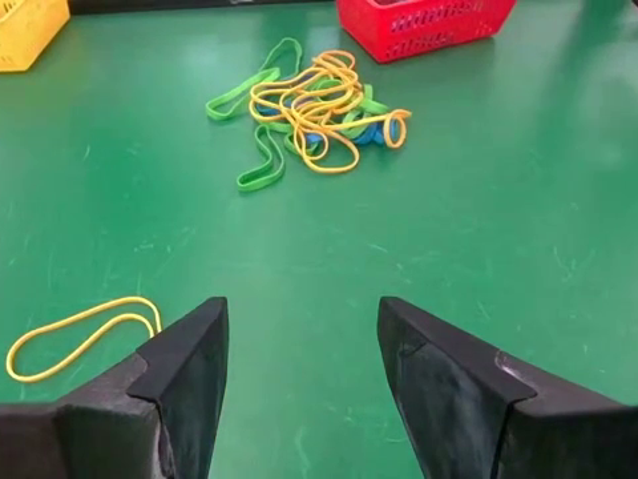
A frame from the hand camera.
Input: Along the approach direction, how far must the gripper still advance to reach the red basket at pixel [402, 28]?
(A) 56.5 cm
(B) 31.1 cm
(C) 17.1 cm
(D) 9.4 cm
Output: B
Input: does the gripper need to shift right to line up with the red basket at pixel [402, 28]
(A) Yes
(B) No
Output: A
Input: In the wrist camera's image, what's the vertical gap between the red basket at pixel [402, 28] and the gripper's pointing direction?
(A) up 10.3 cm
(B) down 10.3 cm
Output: A
